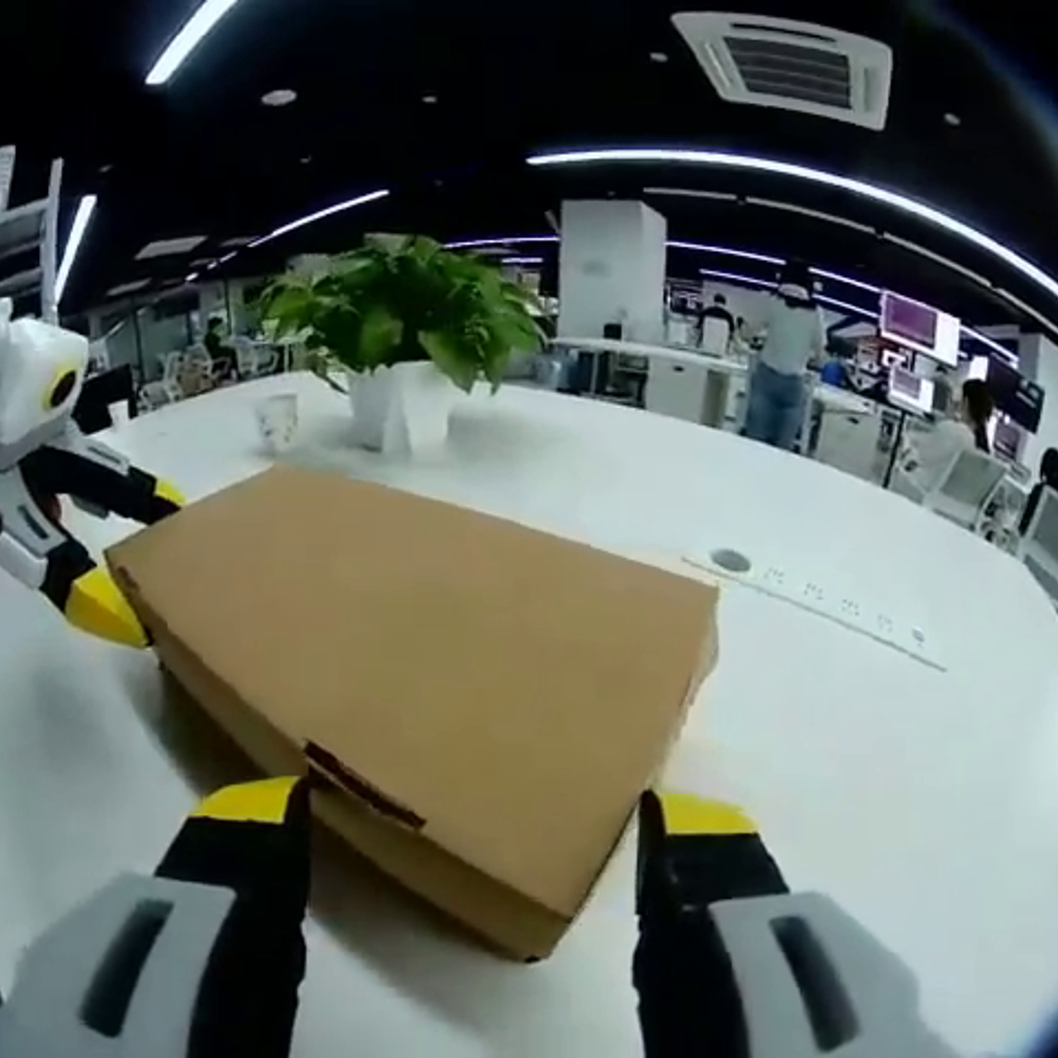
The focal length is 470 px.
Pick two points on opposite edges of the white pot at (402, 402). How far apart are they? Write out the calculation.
Real size ≈ 14.4 cm
Edge pixels: (353, 414), (454, 403)
Apparent size = √((454 − 353)² + (414 − 403)²) = 102 px
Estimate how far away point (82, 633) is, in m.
0.28
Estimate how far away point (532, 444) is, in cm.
65.8
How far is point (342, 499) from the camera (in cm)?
23.2
